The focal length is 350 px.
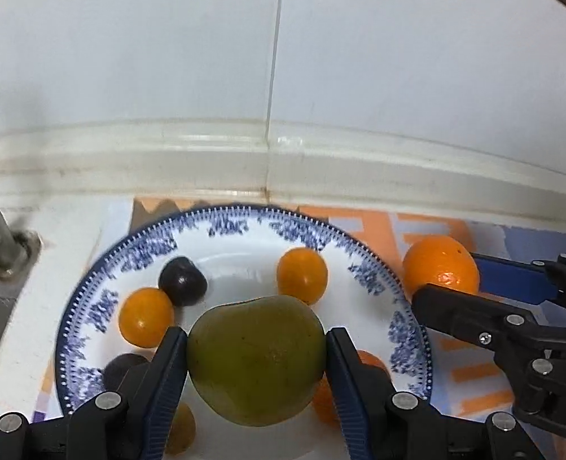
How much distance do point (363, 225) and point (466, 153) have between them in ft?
0.46

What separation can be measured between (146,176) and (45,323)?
0.487ft

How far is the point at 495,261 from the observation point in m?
0.15

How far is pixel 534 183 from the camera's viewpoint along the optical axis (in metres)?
0.32

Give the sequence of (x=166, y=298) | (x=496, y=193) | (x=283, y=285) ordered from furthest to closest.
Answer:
(x=496, y=193)
(x=283, y=285)
(x=166, y=298)

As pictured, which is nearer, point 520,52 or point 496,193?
point 520,52

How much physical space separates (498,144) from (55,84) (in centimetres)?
41.3

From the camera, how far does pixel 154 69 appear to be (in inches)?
9.07

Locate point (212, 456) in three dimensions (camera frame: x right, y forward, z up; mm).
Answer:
(-32, 136, -107)

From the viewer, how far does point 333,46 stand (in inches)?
9.17

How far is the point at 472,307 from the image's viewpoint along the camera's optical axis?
116mm

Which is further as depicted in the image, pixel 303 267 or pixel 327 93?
pixel 327 93

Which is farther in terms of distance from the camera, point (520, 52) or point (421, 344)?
point (520, 52)

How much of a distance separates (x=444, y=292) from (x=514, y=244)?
0.798ft

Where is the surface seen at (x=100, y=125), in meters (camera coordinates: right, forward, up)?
(-0.152, 0.254, 0.091)

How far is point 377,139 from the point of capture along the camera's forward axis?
0.952 ft

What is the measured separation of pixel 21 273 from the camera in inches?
8.41

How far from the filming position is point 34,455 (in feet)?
0.17

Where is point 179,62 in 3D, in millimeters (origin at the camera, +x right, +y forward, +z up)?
(-75, 230, 127)

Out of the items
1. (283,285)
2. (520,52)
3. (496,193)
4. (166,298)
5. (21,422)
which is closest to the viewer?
(21,422)

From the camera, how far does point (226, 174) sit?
0.935 ft

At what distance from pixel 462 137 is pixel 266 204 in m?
0.20

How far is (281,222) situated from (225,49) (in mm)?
137
